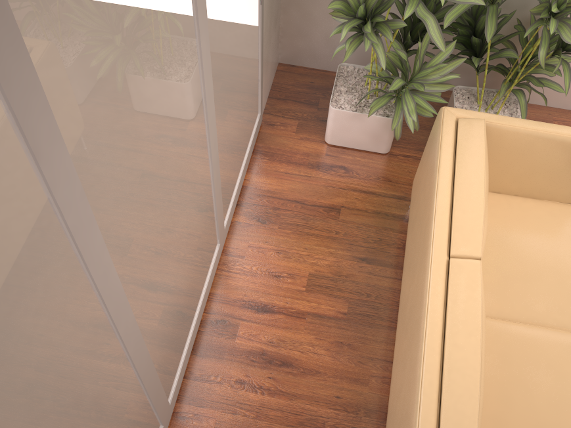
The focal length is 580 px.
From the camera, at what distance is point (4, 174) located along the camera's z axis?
103cm

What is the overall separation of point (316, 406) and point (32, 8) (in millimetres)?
2225

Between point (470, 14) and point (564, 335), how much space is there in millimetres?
1876

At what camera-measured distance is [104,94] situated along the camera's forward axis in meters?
1.40

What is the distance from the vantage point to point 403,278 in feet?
9.69

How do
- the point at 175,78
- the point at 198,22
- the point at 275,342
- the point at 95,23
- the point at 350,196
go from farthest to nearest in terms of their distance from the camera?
1. the point at 350,196
2. the point at 275,342
3. the point at 198,22
4. the point at 175,78
5. the point at 95,23

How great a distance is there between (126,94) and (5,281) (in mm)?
637

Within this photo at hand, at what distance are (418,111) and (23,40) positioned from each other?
2.79m

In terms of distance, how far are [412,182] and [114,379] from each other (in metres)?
2.15

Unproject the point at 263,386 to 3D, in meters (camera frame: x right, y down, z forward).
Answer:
(-0.11, 0.86, 2.80)

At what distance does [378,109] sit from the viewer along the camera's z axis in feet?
11.2

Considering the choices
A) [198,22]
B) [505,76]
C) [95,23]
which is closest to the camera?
[95,23]

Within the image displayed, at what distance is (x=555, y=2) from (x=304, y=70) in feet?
6.24

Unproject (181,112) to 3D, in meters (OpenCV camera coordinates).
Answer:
(-0.36, -0.35, 2.04)

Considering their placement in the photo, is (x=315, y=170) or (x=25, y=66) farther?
(x=315, y=170)

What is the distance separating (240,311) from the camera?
10.0 ft

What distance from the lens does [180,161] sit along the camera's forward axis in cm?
214

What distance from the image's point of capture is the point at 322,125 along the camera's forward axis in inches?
153

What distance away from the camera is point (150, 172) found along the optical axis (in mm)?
1826

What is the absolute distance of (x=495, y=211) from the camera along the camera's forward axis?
3.01 m

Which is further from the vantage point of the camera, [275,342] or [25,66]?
[275,342]

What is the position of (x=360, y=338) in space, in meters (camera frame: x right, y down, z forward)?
(0.39, 0.65, 2.99)

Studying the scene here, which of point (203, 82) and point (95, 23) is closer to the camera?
point (95, 23)
